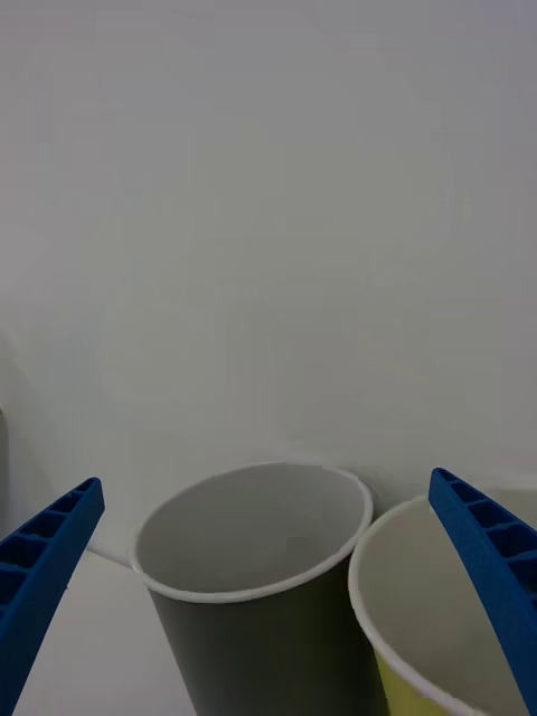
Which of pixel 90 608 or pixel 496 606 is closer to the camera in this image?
pixel 496 606

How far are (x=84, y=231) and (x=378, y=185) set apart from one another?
39.7 cm

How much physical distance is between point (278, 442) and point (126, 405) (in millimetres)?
255

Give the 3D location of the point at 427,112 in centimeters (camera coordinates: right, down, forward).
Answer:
(11.8, -18.1, 32.0)

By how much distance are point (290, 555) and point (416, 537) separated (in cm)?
16.5

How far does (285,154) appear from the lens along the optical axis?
0.391m

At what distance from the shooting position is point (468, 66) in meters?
0.299

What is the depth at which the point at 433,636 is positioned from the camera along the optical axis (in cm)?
32.6

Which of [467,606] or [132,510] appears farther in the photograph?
[132,510]

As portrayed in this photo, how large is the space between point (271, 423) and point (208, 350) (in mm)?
110

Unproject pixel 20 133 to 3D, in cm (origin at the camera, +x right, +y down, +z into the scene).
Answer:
(-33.9, -31.1, 59.9)

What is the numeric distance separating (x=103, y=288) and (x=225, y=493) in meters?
0.316

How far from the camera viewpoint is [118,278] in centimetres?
56.0

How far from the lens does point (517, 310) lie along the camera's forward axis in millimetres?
315

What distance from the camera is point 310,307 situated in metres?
0.413

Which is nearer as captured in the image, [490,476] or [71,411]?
[490,476]

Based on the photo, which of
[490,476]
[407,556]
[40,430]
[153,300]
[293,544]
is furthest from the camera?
[40,430]

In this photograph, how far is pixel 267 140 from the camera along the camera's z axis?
15.62 inches

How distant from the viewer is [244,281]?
450 mm

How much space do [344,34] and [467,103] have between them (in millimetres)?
115

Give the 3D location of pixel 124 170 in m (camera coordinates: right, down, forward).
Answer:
(-0.165, -0.219, 0.506)

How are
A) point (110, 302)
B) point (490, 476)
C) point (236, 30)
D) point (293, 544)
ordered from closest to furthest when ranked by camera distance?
1. point (490, 476)
2. point (236, 30)
3. point (293, 544)
4. point (110, 302)

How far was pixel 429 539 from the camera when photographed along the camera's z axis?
0.333 m
